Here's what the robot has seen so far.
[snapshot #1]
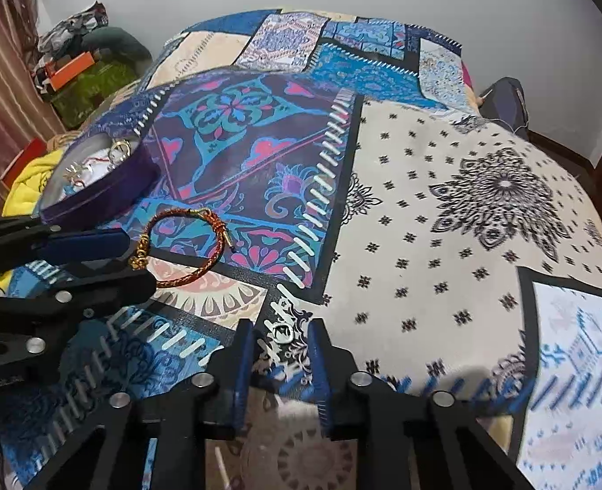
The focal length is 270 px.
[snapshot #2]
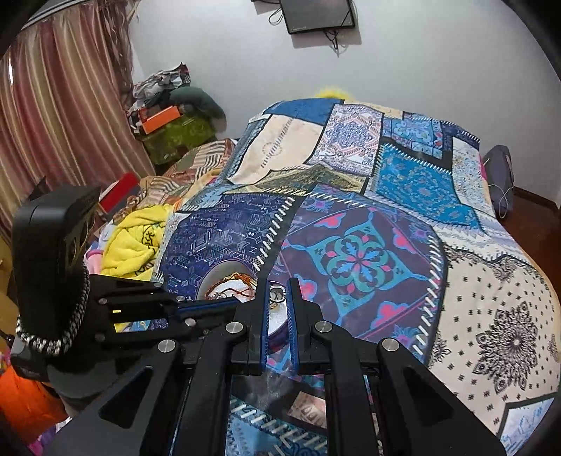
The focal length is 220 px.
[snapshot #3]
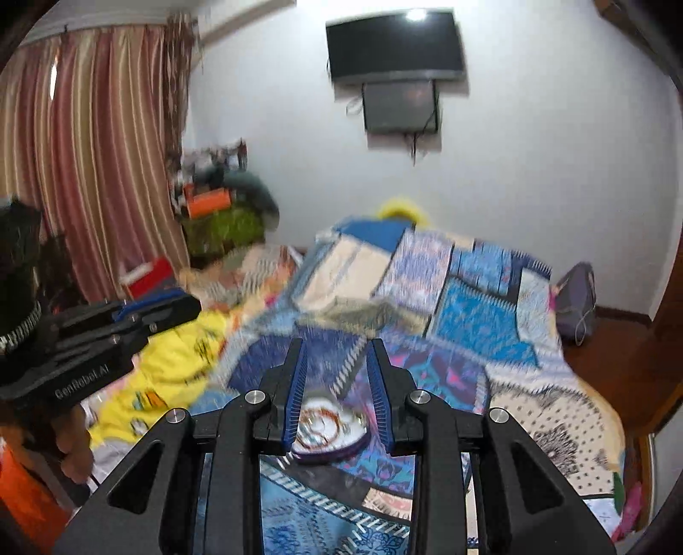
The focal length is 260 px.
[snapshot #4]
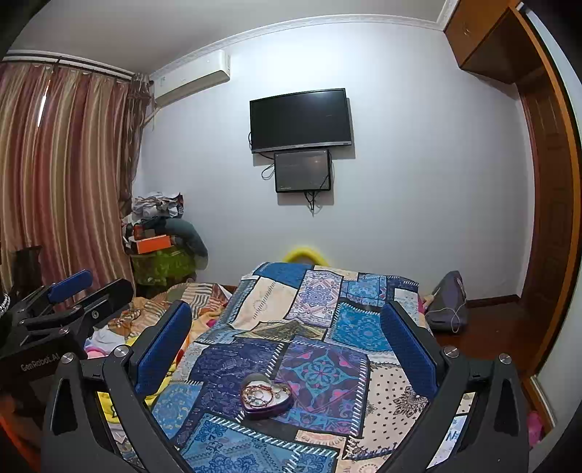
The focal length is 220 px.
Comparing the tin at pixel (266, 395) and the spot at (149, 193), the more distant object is the spot at (149, 193).
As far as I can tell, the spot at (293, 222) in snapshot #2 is 27.3 cm from the camera.
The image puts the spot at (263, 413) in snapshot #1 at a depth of 9.8 cm.
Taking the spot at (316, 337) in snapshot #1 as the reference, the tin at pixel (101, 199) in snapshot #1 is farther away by 5.2 cm.
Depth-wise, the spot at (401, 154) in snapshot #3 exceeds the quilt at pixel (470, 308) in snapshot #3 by 70.4 cm.
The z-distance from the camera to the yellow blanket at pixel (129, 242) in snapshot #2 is 46.2 cm.
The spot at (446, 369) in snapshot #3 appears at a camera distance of 35.8 cm.
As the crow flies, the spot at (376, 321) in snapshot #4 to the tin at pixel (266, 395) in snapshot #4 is 53.8 cm.
